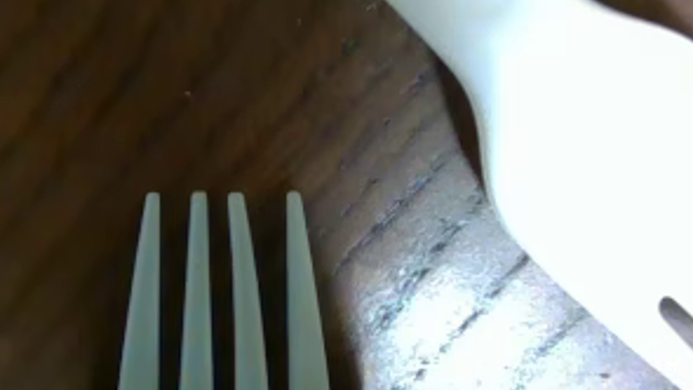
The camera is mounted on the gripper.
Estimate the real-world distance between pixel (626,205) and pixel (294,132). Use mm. Around 37 mm, point to point.
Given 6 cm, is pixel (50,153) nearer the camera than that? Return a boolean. False
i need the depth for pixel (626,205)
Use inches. Maybe 3.5 in.
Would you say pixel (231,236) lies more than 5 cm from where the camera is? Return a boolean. True
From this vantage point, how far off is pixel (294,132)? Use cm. The depth is 8.1 cm.
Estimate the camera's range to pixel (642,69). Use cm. About 8.1 cm from the camera.
